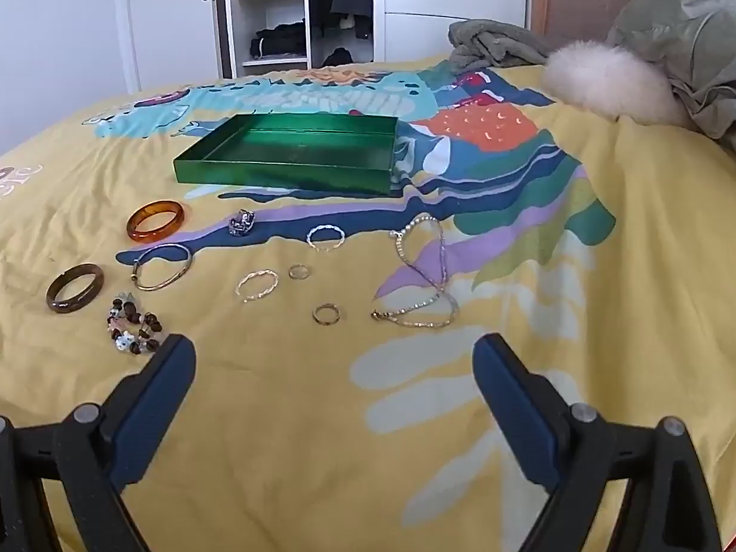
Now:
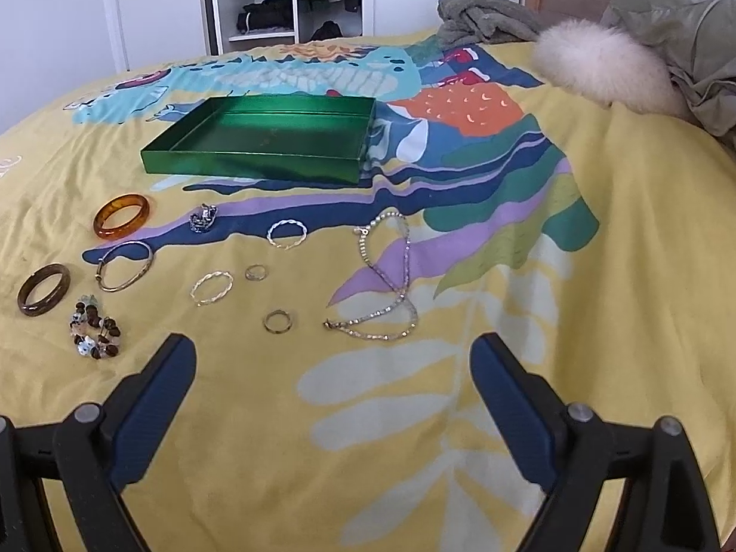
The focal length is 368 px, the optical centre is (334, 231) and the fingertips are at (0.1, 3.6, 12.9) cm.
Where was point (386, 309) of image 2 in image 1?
[429, 300]
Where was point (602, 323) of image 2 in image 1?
[626, 304]
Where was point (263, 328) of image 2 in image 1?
[312, 320]
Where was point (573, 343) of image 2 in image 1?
[601, 324]
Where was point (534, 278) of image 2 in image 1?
[562, 269]
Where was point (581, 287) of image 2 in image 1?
[604, 275]
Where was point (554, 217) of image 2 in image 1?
[576, 215]
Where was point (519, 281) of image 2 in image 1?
[546, 275]
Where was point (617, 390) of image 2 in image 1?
[646, 360]
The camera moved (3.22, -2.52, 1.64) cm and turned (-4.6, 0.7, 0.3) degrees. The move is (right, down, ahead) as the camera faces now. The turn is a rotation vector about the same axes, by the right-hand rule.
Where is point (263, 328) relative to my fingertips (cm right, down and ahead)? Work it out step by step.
Match in image 1: (312, 320)
Lens distortion: small
Without the rotation = (312, 320) rotated by (4.6, -0.7, -0.3) degrees = (308, 289)
Shift in x = 308 - 263 = 45 px
Pixels from centre = 308 - 334 = -26 px
Depth = (focal length * move right - pixels from centre * move ahead) / shift = (368 * 3.22 - (-26) * 1.64) / 45 = (1184.96 - (-42.64)) / 45 = 1227.6 / 45 = 27.3 cm
Right of the camera: about -5.4 cm
Down from the camera: about 7.6 cm
From the fingertips = (right, down, depth) - fingertips = (-5.4, 7.6, 27.3) - (0.1, 3.6, 12.9) = (-5.5, 4.0, 14.4) cm
If I closed now, would that point be between the fingertips? no
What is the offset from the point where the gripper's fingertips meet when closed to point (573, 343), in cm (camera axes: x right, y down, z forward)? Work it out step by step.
Match in image 1: (601, 324)
Lens distortion: noticeable, but triangulation still works here
Without the rotation = (601, 324) rotated by (4.6, -0.7, -0.3) degrees = (590, 291)
Shift in y = 291 - 343 = -52 px
Pixels from centre = 291 - 231 = 60 px
Depth = (focal length * move down - pixels from centre * move ahead) / shift = (368 * (-2.52) - 60 * 1.64) / (-52) = (-927.36 - 98.4) / (-52) = -1025.76 / (-52) = 19.7 cm
Right of the camera: about 15.8 cm
Down from the camera: about 7.4 cm
From the fingertips = (right, down, depth) - fingertips = (15.8, 7.4, 19.7) - (0.1, 3.6, 12.9) = (15.7, 3.8, 6.8) cm
If I closed now, would that point be between the fingertips? no
